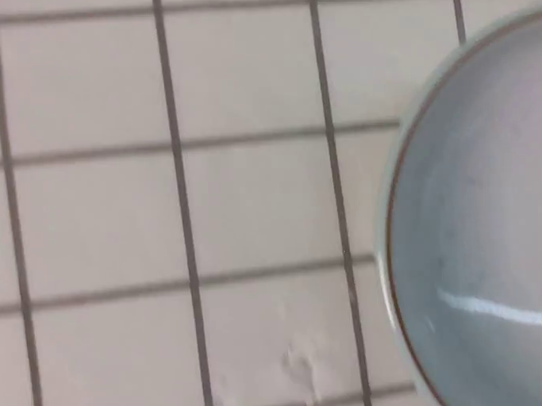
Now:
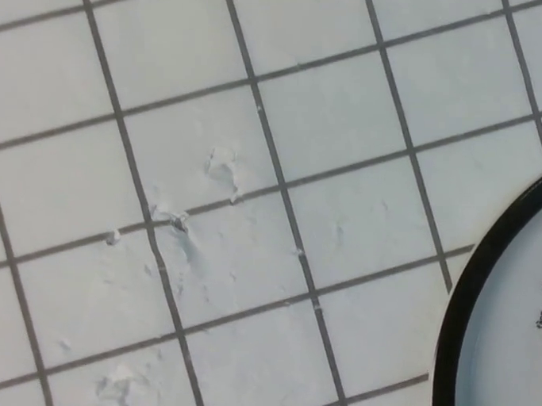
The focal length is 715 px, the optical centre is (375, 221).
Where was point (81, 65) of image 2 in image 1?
[166, 228]
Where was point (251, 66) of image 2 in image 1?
[357, 257]
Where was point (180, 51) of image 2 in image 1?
[282, 229]
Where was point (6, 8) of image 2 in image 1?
[90, 149]
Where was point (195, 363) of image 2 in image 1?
out of view
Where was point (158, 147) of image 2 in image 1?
[238, 335]
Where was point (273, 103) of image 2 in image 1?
[375, 303]
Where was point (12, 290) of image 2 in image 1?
out of view
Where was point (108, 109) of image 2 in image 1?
[188, 284]
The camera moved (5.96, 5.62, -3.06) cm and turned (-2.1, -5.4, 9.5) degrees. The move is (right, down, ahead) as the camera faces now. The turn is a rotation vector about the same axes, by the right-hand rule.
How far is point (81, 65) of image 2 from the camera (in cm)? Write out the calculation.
Match in image 1: (166, 228)
Lens distortion: small
Corrected for the turn = (166, 228) rotated by (2.1, 5.4, -9.5) degrees = (239, 230)
Parallax in y = 230 − 65 = 165 px
Pixels from centre = 230 − 221 = 9 px
Depth = (focal length × move down − pixels from centre × move ahead) ÷ parallax = (715 × 5.62 − 9 × (-3.06)) ÷ 165 = (4018.3 − (-27.54)) ÷ 165 = 4045.84 ÷ 165 = 24.5 cm
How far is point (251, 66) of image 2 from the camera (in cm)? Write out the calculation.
Match in image 1: (357, 257)
Lens distortion: small
Corrected for the turn = (357, 257) rotated by (2.1, 5.4, -9.5) degrees = (428, 228)
Parallax in x = 428 − 251 = 177 px
Pixels from centre = 428 − 375 = 53 px
Depth = (focal length × move right − pixels from centre × move ahead) ÷ parallax = (715 × 5.96 − 53 × (-3.06)) ÷ 177 = (4261.4 − (-162.18)) ÷ 177 = 4423.58 ÷ 177 = 25.0 cm
